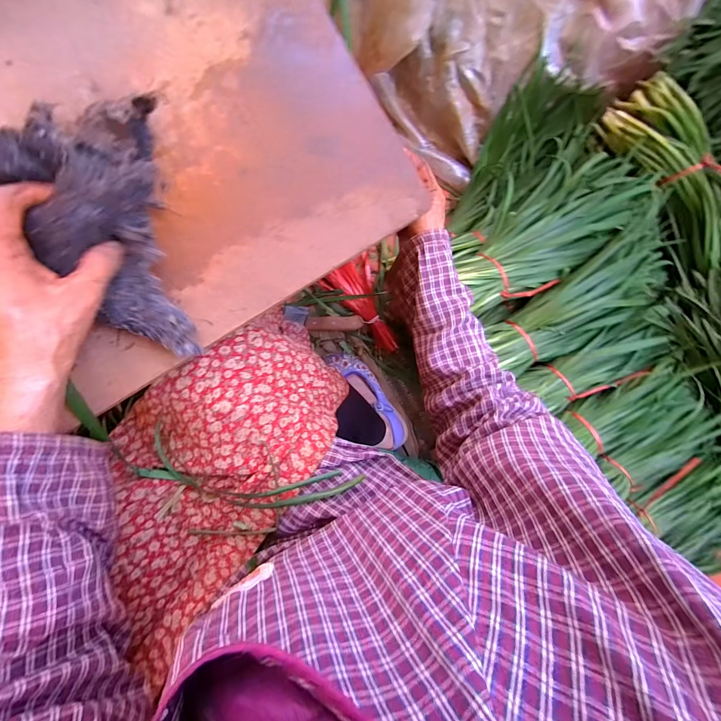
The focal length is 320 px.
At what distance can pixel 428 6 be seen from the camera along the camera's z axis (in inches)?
16.68

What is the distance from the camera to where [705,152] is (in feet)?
1.703

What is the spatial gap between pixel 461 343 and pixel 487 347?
0.045 meters

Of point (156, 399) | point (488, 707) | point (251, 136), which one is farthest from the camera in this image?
point (156, 399)

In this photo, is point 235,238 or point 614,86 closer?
point 235,238

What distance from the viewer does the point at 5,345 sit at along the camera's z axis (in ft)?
0.668

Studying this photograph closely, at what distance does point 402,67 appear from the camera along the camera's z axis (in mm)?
619

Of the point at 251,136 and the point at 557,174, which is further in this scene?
the point at 557,174

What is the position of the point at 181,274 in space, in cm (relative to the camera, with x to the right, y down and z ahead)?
(-16.2, -7.8, 28.9)

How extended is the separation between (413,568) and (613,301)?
535 mm

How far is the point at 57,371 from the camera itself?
0.219m

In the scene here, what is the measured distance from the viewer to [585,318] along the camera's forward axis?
511mm

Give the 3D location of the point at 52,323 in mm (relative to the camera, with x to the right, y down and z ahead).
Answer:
(-208, -25, 216)

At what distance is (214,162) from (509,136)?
59.8 centimetres

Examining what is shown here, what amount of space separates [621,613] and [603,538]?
0.038m

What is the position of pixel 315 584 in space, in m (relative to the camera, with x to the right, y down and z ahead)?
(-0.030, 0.150, 0.215)

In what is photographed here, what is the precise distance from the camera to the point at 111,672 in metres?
0.232

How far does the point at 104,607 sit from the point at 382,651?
216mm

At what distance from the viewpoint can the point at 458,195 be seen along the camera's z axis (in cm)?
68.6

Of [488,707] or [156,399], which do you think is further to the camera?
[156,399]

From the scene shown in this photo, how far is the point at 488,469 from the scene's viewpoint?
0.863 ft

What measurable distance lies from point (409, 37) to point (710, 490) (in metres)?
0.885

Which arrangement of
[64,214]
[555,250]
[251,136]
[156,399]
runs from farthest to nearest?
[555,250]
[156,399]
[251,136]
[64,214]
